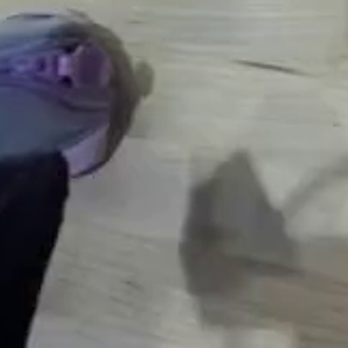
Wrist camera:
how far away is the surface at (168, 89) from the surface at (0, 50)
approximately 94 mm
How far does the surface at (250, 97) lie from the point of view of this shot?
approximately 373 mm
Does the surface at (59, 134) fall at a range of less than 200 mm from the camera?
no
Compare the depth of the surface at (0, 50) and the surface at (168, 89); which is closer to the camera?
the surface at (0, 50)
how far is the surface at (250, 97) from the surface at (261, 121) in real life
approximately 13 mm
